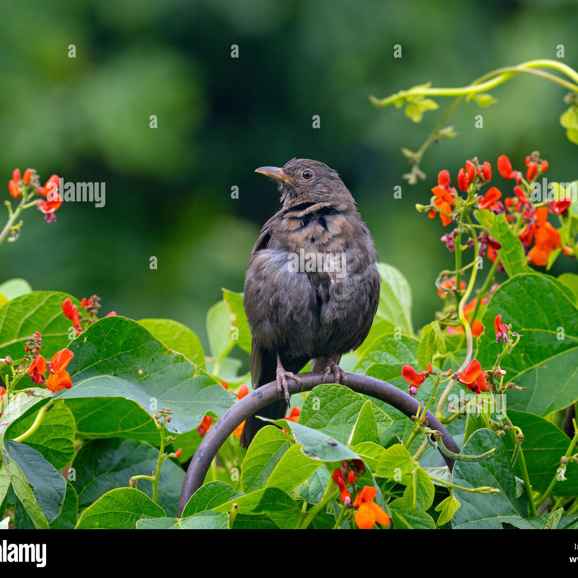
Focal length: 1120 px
depth difference (the spot at pixel (569, 329) farther than the orange-red flower at (369, 509))	19.8cm.
depth of the red flower at (59, 371)	70.4cm.
the green leaf at (135, 381) z distance from camera	77.3cm.
the spot at pixel (278, 480) depth estimate	67.7cm.
measured depth of the spot at pixel (360, 284)	95.6cm.
sensor-to-spot at pixel (30, 398) distance	72.3cm.
